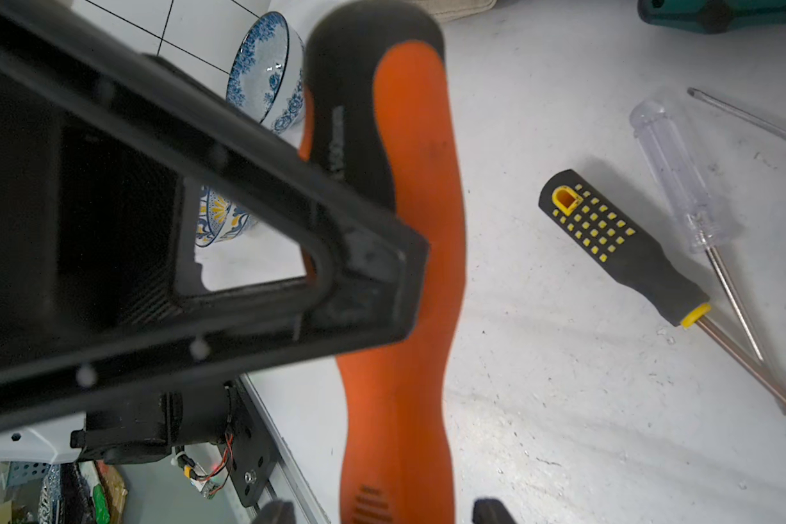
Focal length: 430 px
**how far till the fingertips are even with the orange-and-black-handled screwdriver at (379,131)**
0.9 centimeters from the fingertips.

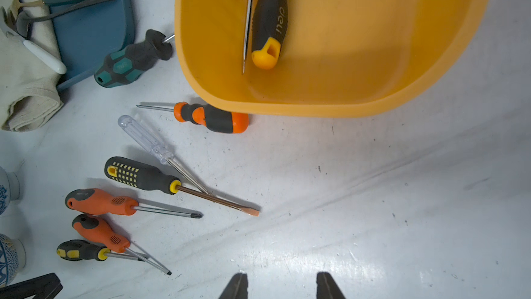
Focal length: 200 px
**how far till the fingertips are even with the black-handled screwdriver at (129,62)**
17.0 centimeters from the fingertips.

